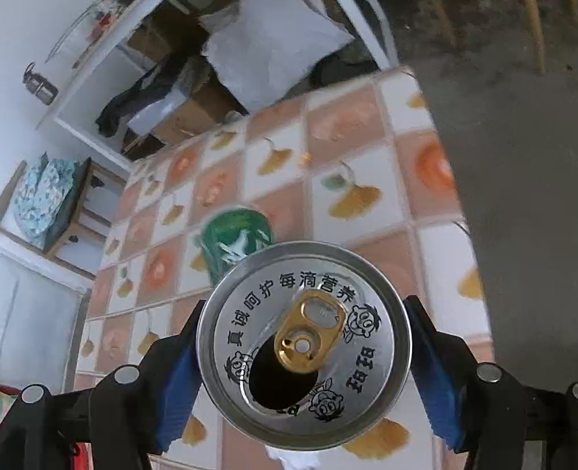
Estimate the extra distance from the camera to point (473, 73) compared with point (277, 462). Roughly is fine. Tell me briefly.
Around 66 cm deeper.
Estimate the extra distance from the camera to point (229, 53) compared with point (258, 295). Roughly is fine. Tell me briefly.
Around 112 cm deeper.
Estimate the extra distance from the camera to point (37, 56) compared with point (454, 312). Roughly is fine. Tell me briefly.
Around 121 cm deeper.
Estimate how far from the lens point (401, 435) is. Roughly is fine. Tell me briefly.
Somewhere near 19 cm.
What's the 3D distance point (473, 73) to point (229, 53)? Roughly is fine. Tell me briefly.
That's roughly 91 cm.
